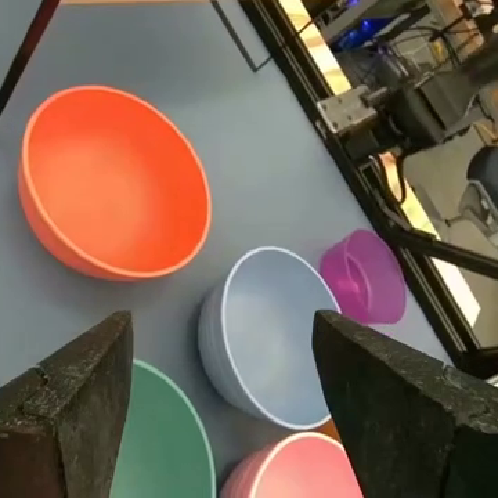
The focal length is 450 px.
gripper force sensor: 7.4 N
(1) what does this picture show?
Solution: colourful bowls and a small purple cup or bowl sit on a grey surface, with dark gripper fingers in front and some equipment in the background.
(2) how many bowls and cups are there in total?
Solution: there are five of them.
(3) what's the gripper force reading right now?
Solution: 7.4 N
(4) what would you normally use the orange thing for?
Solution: it's normally used for holding or serving food.
(5) What is the projected distance from the fingertips to the red-pink bowl located at (307,471) along the approach direction? Give it in centimeters.
Solution: 19.0 cm
(6) In tool terms, how much left/right and up/down until the tool tip points at the red-pink bowl located at (307,471)? Give it in centimeters.
Solution: Right: 9.2 cm, down: 24.1 cm
